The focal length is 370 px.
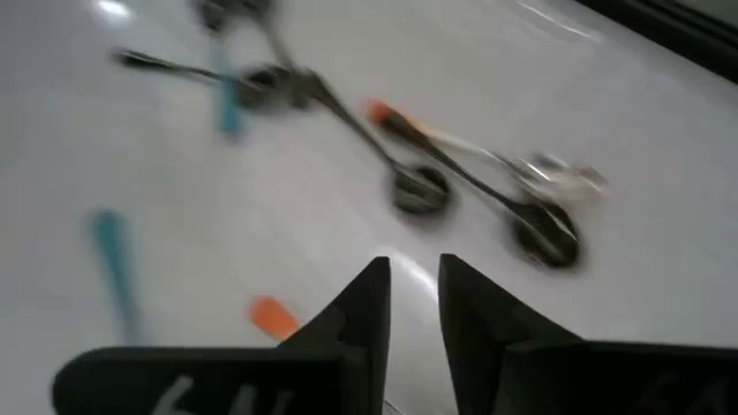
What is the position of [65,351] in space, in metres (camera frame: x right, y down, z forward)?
(-0.197, 0.091, 0.237)

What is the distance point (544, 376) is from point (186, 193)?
28.7 cm

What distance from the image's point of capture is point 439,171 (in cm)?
27.5

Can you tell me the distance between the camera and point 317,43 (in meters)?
0.34

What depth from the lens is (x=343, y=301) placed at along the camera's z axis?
7.6 cm

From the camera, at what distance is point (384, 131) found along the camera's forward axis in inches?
11.57

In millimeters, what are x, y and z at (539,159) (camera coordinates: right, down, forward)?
(124, -37, 276)

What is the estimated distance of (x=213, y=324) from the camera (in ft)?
0.79

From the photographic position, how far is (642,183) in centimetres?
26.2

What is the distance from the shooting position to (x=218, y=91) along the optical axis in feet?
1.06

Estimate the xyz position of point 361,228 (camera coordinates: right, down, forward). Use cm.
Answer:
(-0.7, 1.4, 26.2)

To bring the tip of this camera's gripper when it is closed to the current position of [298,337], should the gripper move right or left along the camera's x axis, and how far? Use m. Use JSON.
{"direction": "left", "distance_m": 0.023}

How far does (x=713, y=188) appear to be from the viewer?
0.26 meters

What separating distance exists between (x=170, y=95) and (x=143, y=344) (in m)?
0.21

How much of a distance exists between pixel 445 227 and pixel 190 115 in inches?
9.08

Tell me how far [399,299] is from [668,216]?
0.19 metres

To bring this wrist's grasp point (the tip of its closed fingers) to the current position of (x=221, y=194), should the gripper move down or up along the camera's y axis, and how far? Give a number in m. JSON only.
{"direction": "up", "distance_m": 0.030}

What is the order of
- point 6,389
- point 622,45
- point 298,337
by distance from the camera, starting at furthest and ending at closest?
point 622,45 > point 6,389 > point 298,337

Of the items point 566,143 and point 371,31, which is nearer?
point 566,143

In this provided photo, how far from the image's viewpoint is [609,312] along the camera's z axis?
227mm

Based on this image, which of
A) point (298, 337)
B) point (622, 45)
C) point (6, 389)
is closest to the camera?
point (298, 337)

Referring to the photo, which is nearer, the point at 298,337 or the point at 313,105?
the point at 298,337

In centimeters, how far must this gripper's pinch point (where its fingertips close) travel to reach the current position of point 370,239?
15.0

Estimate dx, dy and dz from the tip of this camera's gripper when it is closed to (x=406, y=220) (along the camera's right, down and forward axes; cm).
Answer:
(1.4, -1.0, 15.3)

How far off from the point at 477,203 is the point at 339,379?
9.43 inches

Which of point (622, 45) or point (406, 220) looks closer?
point (406, 220)

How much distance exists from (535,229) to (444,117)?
0.11 metres
